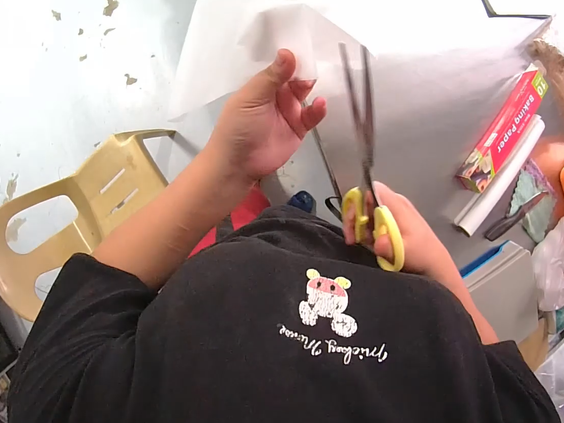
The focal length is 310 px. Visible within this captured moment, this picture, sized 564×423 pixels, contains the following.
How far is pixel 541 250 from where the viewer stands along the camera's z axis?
0.49 meters

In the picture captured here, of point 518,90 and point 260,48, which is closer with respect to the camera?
point 260,48

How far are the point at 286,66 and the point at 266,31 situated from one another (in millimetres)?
40

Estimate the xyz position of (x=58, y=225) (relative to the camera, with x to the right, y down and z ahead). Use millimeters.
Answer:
(-1248, 80, 1419)

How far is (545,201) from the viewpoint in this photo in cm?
50.8

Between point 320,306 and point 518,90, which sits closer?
point 320,306

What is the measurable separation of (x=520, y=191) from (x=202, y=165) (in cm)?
61.2

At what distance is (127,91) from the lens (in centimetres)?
129.3

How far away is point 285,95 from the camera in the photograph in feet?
0.85

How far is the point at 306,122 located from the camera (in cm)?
26.8

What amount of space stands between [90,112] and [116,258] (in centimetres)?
142.6

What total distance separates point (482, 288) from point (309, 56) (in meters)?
0.48

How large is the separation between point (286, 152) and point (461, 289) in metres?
0.23

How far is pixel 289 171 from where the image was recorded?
130.6 cm

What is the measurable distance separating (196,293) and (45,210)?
1706 millimetres

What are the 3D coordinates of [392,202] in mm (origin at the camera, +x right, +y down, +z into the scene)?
(103, -8, 279)

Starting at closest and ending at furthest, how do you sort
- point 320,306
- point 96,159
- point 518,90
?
point 320,306 < point 518,90 < point 96,159

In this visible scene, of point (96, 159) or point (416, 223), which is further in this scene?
point (96, 159)

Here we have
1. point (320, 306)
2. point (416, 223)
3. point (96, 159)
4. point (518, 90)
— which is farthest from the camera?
point (96, 159)

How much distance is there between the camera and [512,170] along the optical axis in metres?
0.48

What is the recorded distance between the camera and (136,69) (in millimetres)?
1268

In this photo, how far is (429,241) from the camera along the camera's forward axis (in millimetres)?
286

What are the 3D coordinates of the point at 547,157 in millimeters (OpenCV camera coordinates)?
(607, -122, 511)
